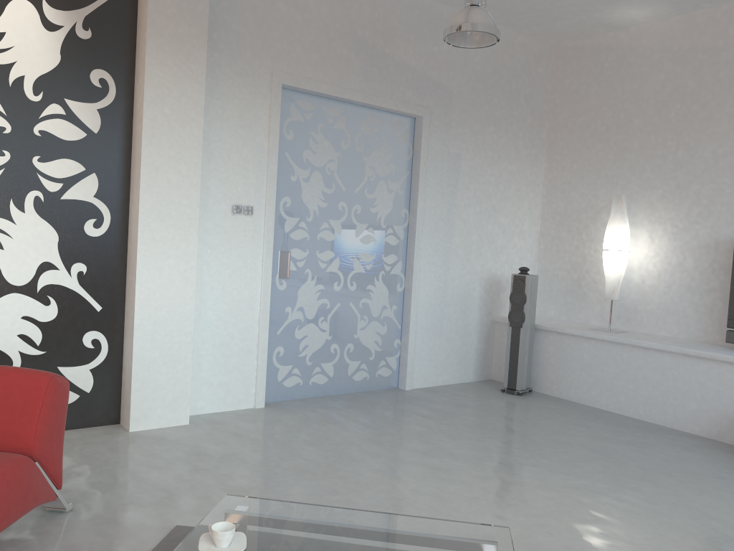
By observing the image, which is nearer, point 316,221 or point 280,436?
point 280,436

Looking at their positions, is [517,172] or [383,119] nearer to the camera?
[383,119]

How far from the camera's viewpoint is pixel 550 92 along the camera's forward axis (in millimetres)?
6735

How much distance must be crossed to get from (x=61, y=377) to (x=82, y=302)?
1413 mm

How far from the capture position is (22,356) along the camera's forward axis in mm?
3881

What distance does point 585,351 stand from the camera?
566cm

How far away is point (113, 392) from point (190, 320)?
68 cm

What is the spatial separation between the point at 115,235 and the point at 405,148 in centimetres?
267

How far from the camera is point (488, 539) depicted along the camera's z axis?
224 centimetres

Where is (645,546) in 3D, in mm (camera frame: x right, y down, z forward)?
(1279, 1243, 2920)

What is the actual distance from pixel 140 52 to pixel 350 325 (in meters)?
2.68

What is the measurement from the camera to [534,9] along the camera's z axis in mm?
5727

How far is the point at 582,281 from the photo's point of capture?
251 inches

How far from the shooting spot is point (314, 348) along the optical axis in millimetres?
5280

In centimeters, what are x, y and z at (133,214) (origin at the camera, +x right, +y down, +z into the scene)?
(-151, -39, 413)

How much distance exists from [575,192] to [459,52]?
6.07ft

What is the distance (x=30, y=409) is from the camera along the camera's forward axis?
102 inches

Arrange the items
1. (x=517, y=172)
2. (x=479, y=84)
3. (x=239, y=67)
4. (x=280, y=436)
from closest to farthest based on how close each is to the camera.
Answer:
(x=280, y=436), (x=239, y=67), (x=479, y=84), (x=517, y=172)

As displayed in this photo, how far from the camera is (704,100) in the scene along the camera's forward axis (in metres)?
5.47

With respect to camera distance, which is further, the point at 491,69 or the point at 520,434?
the point at 491,69

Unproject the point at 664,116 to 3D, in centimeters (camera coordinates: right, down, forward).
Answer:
(269, -143, 574)

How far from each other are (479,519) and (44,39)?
368 centimetres

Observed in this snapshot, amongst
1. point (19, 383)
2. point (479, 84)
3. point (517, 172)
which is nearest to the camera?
point (19, 383)
